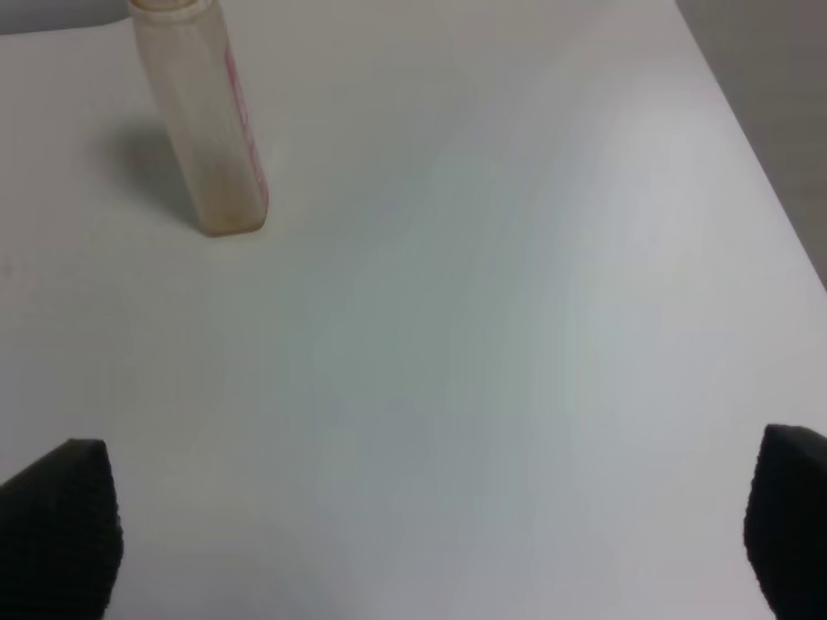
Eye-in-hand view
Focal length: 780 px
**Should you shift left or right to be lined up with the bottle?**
Left

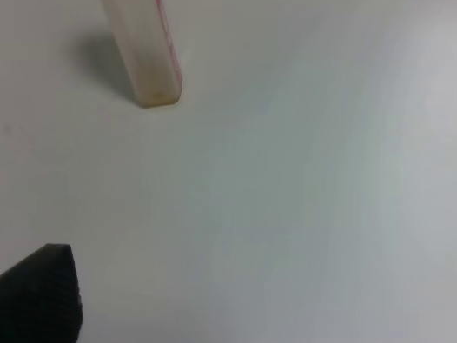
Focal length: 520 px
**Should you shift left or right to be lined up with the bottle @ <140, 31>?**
Left

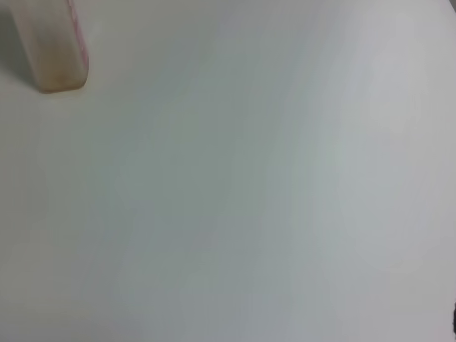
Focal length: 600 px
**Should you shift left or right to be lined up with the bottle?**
Left

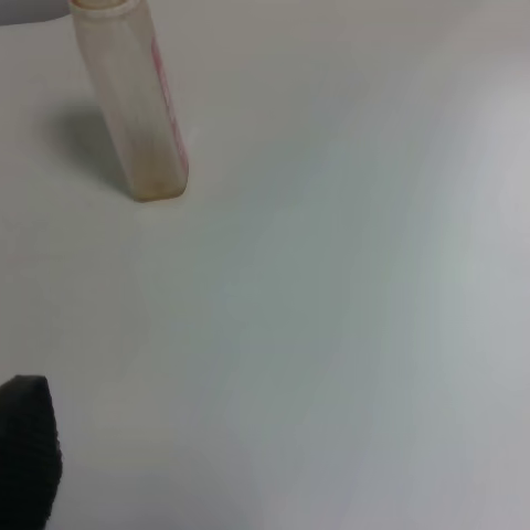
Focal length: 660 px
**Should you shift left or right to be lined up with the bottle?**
Left

